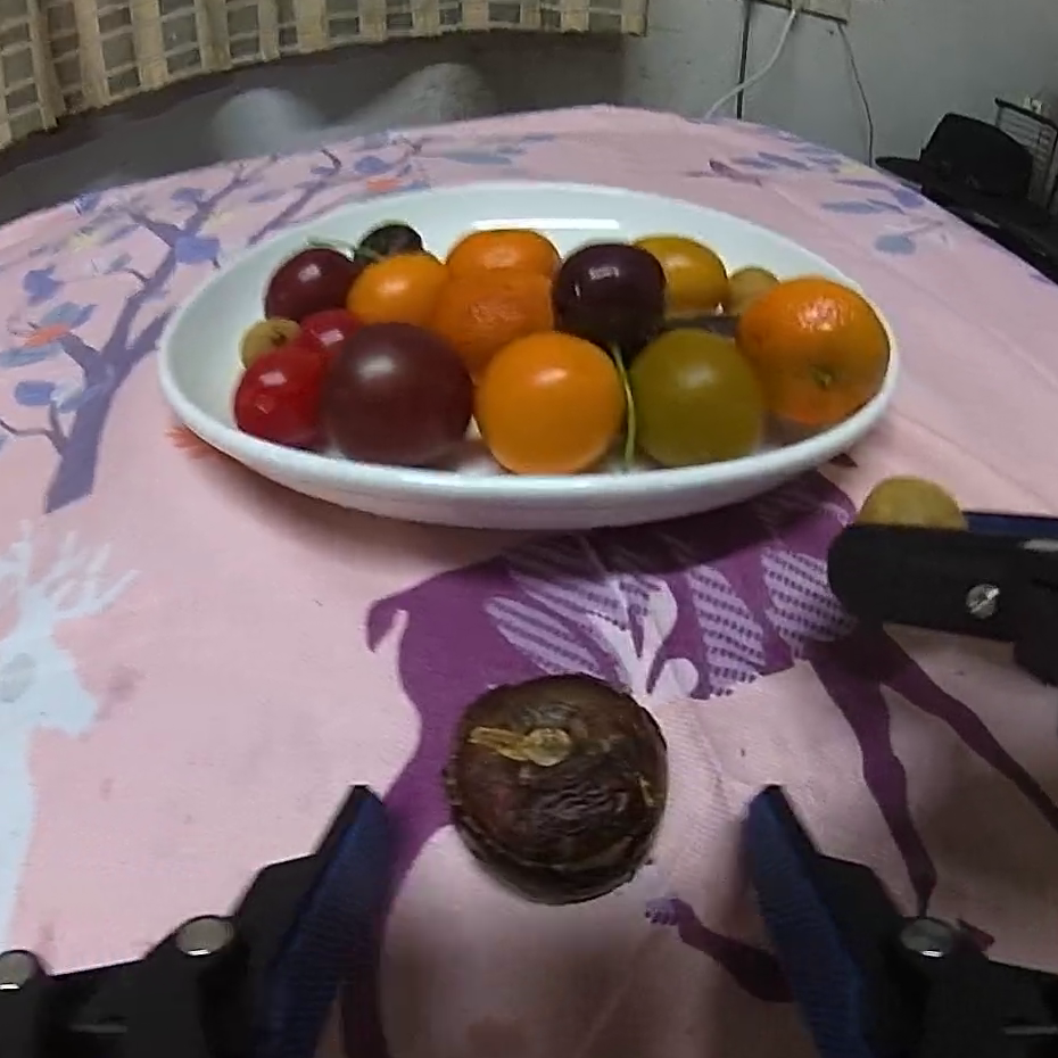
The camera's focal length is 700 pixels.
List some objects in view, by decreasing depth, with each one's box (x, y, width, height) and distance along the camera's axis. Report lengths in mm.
1. dark purple plum: [354, 222, 71, 45]; 250 mm
2. green round fruit: [724, 266, 55, 48]; 240 mm
3. dark purple plum: [265, 247, 94, 75]; 213 mm
4. green round fruit: [240, 319, 61, 48]; 203 mm
5. white oval plate: [159, 181, 741, 349]; 197 mm
6. orange tangerine: [430, 270, 124, 109]; 192 mm
7. red cherry tomato: [300, 308, 62, 53]; 190 mm
8. red cherry tomato: [234, 340, 94, 107]; 169 mm
9. green round fruit: [629, 328, 135, 138]; 166 mm
10. dark brown round fruit: [322, 323, 151, 142]; 162 mm
11. dark purple plum: [553, 243, 113, 113]; 160 mm
12. green round fruit: [857, 476, 109, 54]; 126 mm
13. dark brown round fruit: [444, 676, 224, 227]; 115 mm

